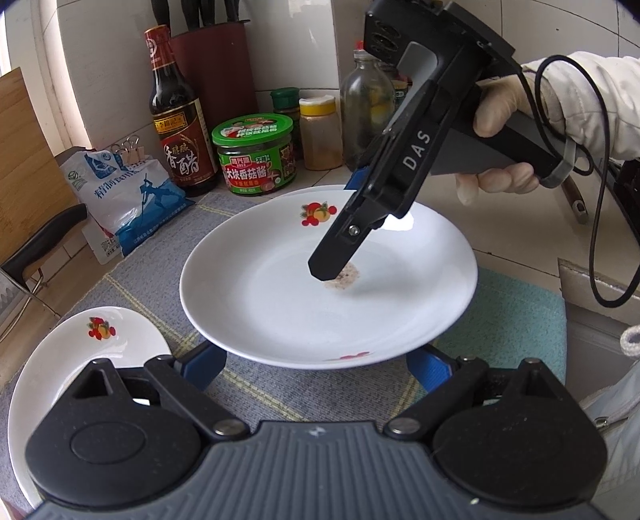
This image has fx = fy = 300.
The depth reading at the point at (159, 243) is 30.9 cm.
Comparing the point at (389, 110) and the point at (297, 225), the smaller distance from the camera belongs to the point at (297, 225).
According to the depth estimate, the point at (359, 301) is 18.3 cm from the camera.
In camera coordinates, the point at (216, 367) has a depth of 12.3 cm.
